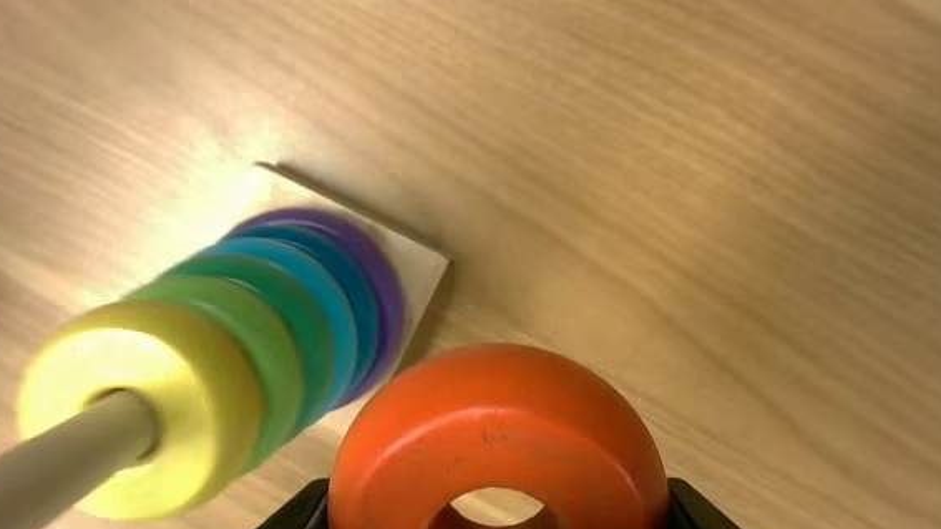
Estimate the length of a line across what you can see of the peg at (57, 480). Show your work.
Real size: about 1.3 cm
Opposite edges: (28, 440), (73, 503)
Size in pixels = sqrt((73 - 28)^2 + (503 - 440)^2) = 77 px
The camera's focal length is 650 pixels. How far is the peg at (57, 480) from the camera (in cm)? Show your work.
Depth = focal length * real size / size in pixels = 650 * 1.3 / 77 = 11.0 cm
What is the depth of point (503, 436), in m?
0.079
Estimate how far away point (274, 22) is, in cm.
25.3
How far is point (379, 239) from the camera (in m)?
0.245
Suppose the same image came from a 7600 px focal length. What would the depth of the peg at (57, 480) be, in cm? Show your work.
Depth = focal length * real size / size in pixels = 7600 * 1.3 / 77 = 128.3 cm
